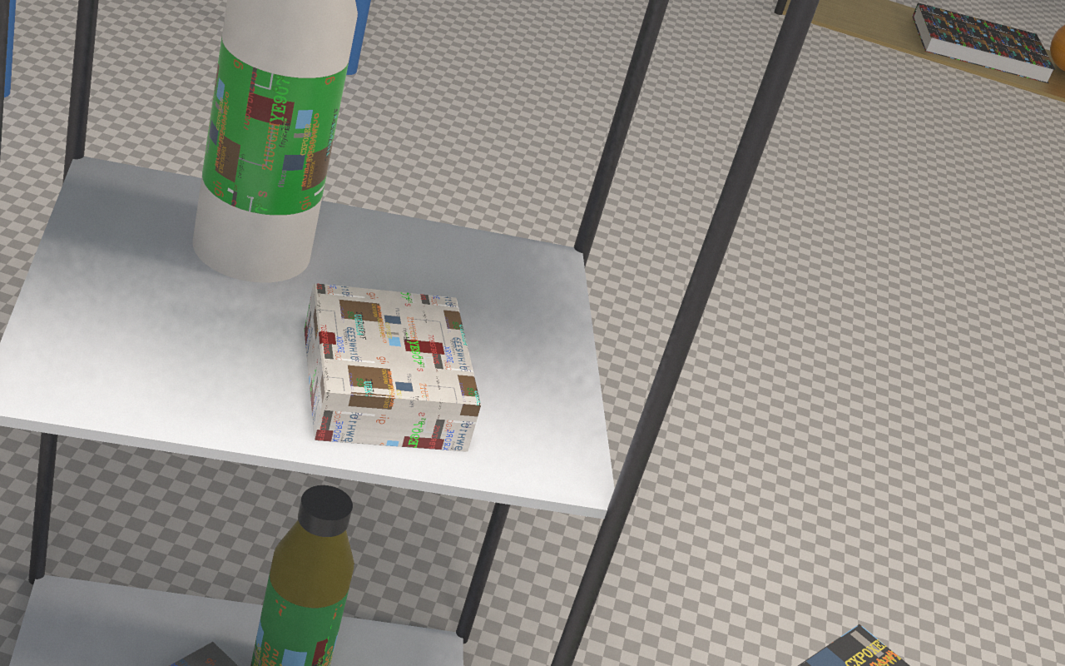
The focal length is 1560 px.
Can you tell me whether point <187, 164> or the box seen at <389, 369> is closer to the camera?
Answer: box seen at <389, 369>
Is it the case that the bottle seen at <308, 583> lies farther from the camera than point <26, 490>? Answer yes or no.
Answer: No
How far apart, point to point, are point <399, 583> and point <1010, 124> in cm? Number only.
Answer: 127.7
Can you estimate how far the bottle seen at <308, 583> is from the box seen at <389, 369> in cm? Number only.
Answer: 25.3
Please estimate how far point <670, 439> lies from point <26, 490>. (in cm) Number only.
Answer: 51.5
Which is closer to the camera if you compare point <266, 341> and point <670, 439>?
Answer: point <266, 341>
